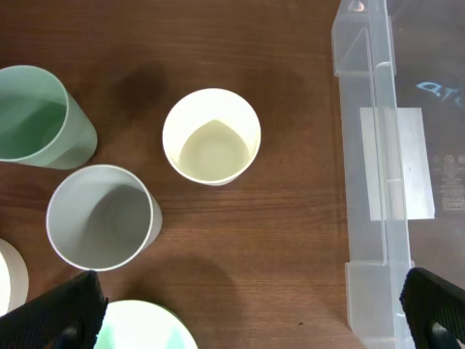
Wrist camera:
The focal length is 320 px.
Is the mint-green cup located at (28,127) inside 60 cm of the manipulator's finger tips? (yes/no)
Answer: Yes.
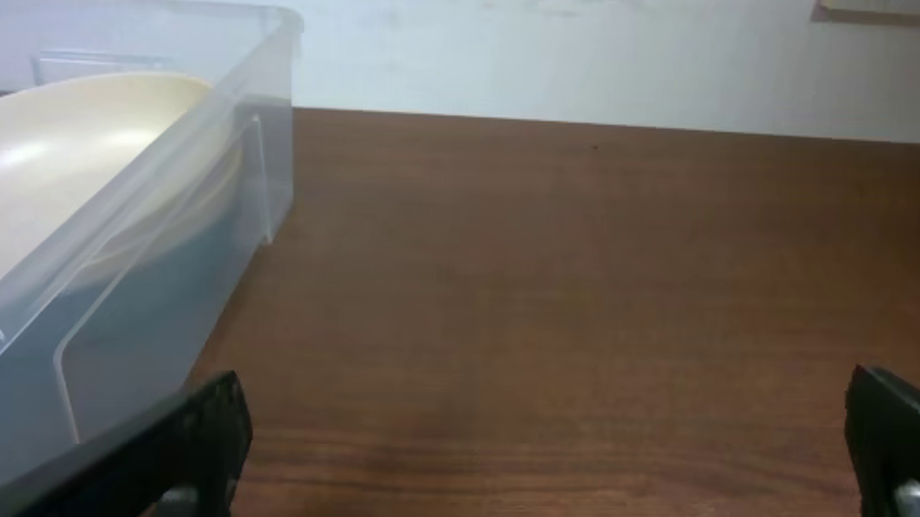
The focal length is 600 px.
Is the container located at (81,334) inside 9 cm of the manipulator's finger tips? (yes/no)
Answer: No.
